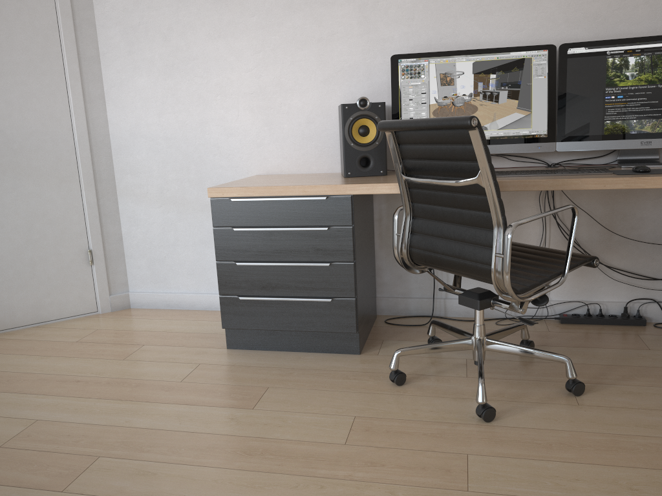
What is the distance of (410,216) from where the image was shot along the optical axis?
219 cm

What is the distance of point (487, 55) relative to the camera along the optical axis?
253cm

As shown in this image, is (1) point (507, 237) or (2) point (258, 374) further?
(2) point (258, 374)

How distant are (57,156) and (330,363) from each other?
1842 mm

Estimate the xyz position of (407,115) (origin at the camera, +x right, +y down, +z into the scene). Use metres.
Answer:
(0.35, -0.60, 2.60)

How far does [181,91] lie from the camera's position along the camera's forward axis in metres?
3.00

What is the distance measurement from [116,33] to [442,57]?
172cm

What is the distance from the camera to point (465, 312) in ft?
9.54

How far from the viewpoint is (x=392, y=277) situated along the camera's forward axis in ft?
9.74

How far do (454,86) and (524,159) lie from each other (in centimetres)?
49

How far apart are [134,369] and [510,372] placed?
156cm

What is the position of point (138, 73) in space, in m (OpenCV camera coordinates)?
(-1.02, -0.92, 3.04)

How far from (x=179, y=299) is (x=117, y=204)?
0.64m

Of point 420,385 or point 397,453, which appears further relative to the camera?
point 420,385

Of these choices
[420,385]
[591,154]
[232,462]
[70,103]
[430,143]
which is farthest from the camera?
[70,103]

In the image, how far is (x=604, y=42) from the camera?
2.43 metres

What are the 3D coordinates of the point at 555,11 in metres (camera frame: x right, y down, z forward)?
(1.00, -1.05, 2.54)

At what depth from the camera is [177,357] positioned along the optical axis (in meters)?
2.57

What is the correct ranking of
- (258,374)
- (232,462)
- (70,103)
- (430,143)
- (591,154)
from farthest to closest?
(70,103) > (591,154) > (258,374) > (430,143) > (232,462)

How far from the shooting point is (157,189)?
10.4ft

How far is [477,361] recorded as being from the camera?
2.19m

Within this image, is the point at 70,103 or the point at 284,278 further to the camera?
the point at 70,103

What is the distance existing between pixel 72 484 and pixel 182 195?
5.78ft
